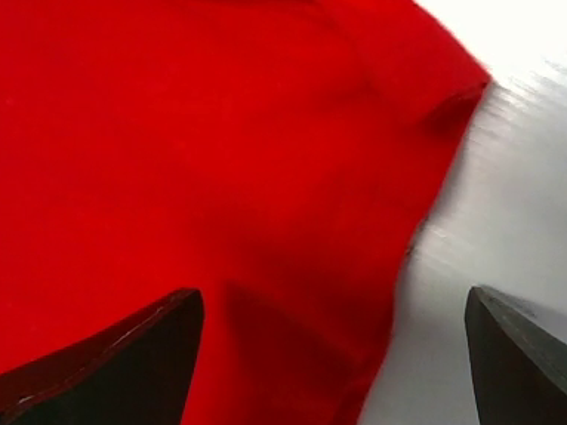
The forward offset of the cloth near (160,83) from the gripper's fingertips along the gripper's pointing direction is 4.9 cm.
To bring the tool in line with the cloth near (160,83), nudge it left.
